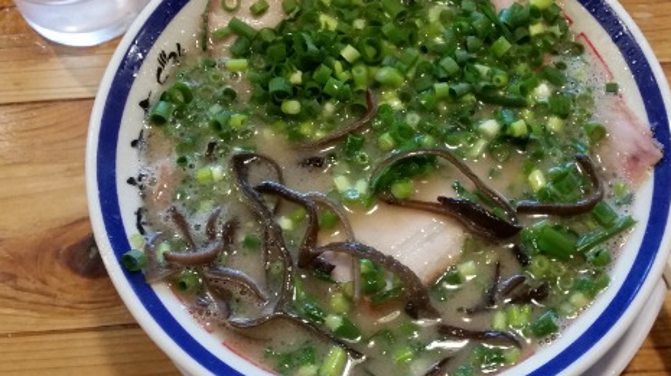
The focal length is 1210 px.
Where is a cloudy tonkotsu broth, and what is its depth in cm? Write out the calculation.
Location: (388, 176)
Endpoints: (142, 180), (648, 172)
Size in pixels = √((648 - 142)² + (180 - 172)²) = 506 px
True size ≈ 18.8 cm
Depth = focal length × true size / size in pixels = 1210 × 18.8 / 506 = 45.0 cm
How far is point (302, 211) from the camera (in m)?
0.445
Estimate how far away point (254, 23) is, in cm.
48.4
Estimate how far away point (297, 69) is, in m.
0.466
